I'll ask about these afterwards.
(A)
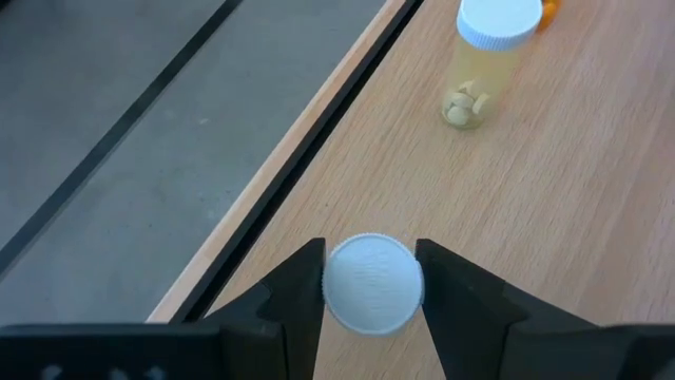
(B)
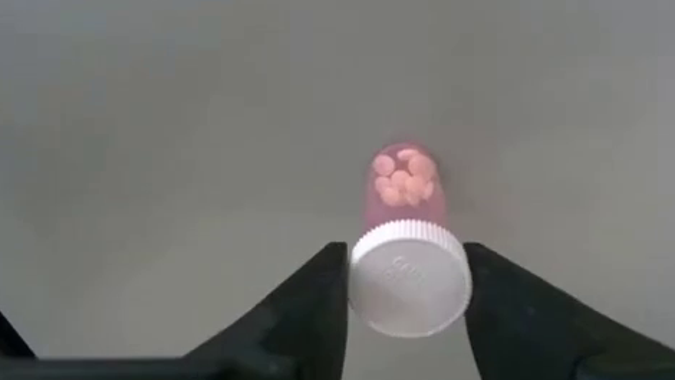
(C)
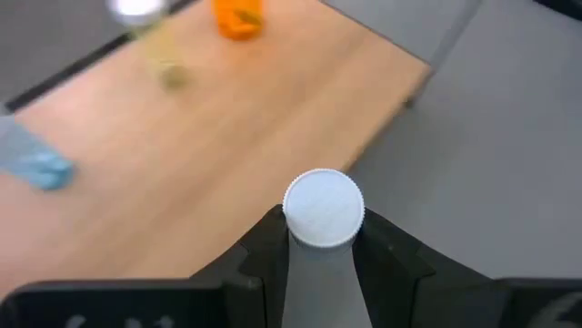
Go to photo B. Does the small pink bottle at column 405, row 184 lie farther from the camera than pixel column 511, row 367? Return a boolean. True
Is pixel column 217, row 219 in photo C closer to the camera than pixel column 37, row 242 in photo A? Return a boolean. True
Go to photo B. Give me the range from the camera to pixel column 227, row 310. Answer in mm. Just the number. 186
